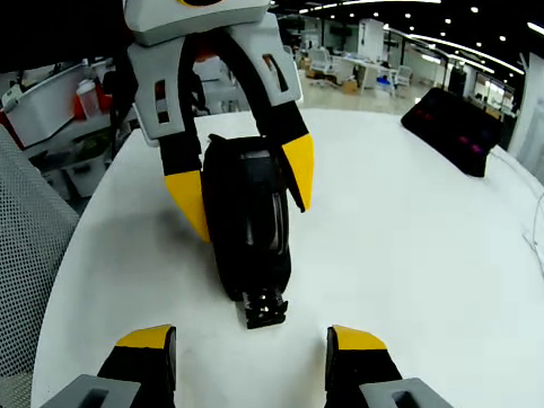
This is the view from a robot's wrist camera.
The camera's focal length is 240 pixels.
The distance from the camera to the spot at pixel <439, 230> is 8.2 inches.
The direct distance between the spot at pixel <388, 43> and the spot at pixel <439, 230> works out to 228.5 inches.
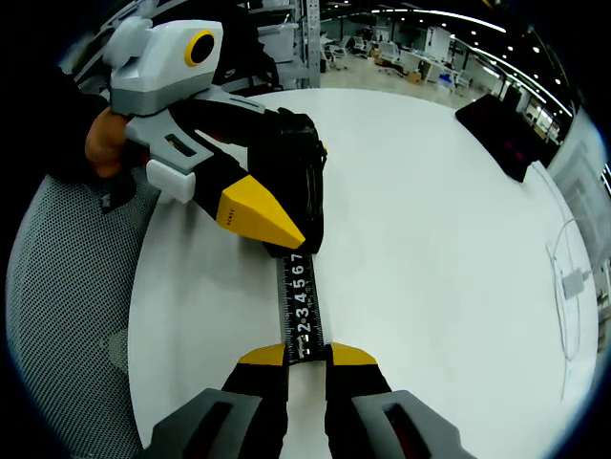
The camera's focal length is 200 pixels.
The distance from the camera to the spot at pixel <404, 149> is 9.0 inches.
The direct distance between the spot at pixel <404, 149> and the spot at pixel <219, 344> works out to 11.7 inches.
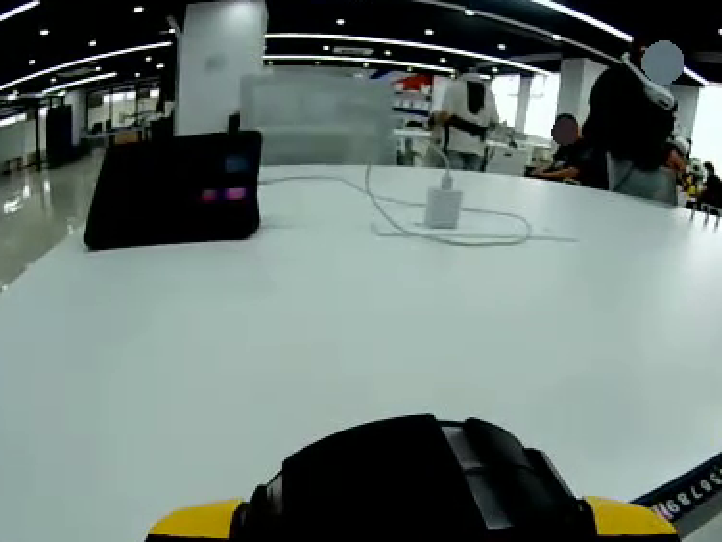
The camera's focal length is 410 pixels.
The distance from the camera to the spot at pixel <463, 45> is 223.0 inches.
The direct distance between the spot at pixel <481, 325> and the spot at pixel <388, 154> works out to 38.6 inches.
